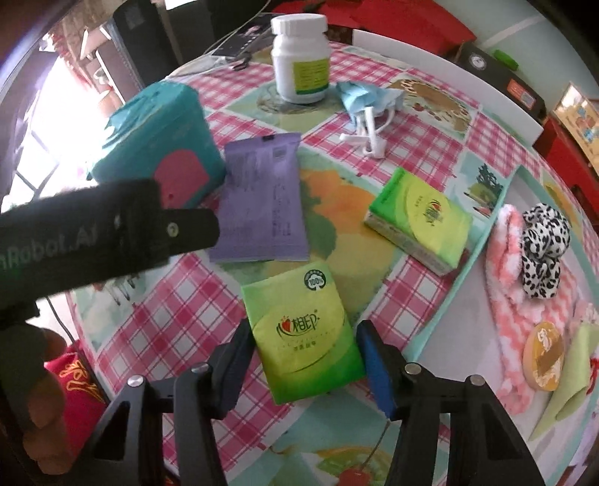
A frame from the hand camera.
Input: How far is the point at [232, 175] located from the teal tray located at [483, 239]? Answer in cm. A rough figure will do.
Output: Looks like 17 centimetres.
Input: What's nearer the camera in this picture, the purple packet located at [261, 202] or the green tissue pack located at [303, 336]?
Output: The green tissue pack is closer.
Input: Check if the blue face mask located at [359, 97] is closer to camera than the point at [411, 135].
Output: Yes
